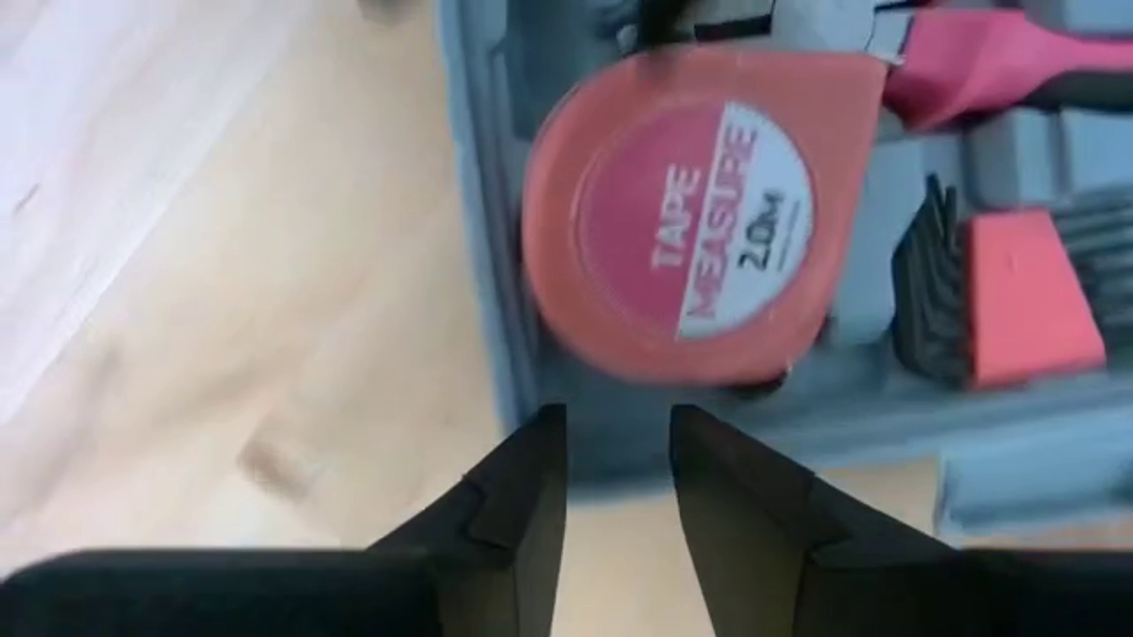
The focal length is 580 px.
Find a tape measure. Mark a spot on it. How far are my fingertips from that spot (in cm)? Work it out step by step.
Where the fingertips would meet: pixel (624, 424), depth: about 11.0 cm
Tape measure: pixel (698, 209), depth: about 9.9 cm
Forward = object depth - fingertip depth = 9.9 - 11.0 = -1.1 cm
Right of the fingertips: about 1.2 cm
Down from the fingertips: about -3.9 cm
Total distance = sqrt(forward^2 + right^2 + down^2) = sqrt((-1.1)^2 + 1.2^2 + (-3.9)^2) = 4.2 cm
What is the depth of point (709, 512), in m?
0.085
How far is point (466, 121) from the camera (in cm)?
11.2
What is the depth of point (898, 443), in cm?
12.0
